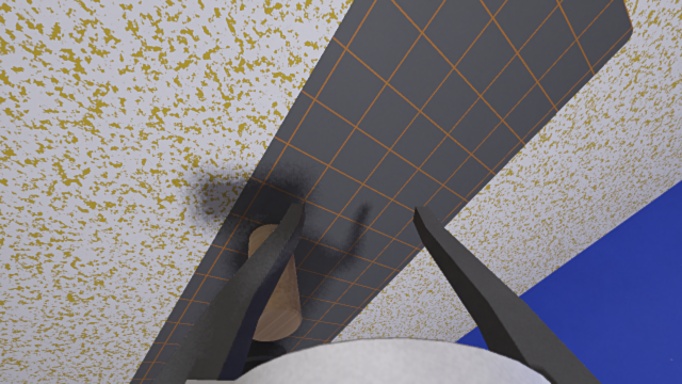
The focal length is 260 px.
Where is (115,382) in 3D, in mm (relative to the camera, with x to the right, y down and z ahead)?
(-253, 214, 288)

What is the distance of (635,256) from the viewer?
41.2cm

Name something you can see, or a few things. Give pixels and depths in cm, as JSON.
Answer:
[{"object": "cylinder", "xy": [282, 299], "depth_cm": 16.2}]

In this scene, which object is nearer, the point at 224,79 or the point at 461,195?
the point at 224,79

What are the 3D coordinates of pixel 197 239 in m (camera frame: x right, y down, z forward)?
(-0.119, 0.039, 0.213)

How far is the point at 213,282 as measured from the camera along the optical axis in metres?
0.24

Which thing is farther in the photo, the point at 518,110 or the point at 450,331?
the point at 450,331

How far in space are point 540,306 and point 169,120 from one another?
62.0cm

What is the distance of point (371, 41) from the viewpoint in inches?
6.45

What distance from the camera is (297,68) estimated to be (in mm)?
163

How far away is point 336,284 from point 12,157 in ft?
0.87

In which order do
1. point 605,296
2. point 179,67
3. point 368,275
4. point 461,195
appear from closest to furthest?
point 179,67
point 461,195
point 368,275
point 605,296

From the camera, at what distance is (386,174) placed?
0.22m

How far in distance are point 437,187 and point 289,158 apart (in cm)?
14.4

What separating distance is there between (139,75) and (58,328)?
0.24 m

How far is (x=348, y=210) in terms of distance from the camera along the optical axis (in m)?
0.23

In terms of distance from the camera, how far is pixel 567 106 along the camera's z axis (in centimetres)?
23.3

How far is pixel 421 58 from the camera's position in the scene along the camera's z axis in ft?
0.58
